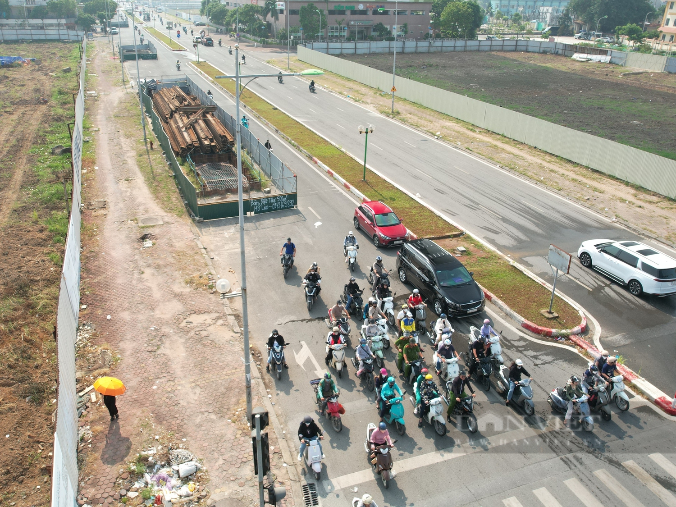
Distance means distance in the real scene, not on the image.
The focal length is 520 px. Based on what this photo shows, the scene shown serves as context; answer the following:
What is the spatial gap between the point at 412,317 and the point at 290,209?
40.4 feet

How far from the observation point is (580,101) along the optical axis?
53.3 m

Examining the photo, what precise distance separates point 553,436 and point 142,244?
16.9 metres

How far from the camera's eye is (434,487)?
1120 cm

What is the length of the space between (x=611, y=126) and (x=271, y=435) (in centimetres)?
4141

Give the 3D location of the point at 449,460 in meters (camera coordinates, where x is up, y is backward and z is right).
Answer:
(-4.70, -11.93, 2.54)

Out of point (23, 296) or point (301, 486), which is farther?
point (23, 296)

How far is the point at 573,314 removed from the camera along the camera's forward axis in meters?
17.8

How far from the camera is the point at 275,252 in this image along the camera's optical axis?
72.0 ft

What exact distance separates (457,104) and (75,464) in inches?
1635

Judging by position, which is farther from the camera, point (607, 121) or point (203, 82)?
point (203, 82)

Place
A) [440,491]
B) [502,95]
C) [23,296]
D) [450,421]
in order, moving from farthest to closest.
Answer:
[502,95] → [23,296] → [450,421] → [440,491]

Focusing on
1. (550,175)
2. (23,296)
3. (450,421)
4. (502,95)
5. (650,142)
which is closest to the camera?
(450,421)

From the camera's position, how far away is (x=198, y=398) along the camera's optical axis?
44.1 feet

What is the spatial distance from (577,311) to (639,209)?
12193mm

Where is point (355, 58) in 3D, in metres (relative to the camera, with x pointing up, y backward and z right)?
(29.61, -79.57, 2.61)

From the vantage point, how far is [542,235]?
2398 centimetres

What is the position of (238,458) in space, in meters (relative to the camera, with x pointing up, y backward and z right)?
(-4.59, -11.66, -2.23)

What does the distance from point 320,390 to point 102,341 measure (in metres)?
7.18

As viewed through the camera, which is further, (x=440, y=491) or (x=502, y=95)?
(x=502, y=95)

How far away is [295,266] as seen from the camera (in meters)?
20.8

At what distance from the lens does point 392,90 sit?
1836 inches

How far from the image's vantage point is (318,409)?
13321 millimetres
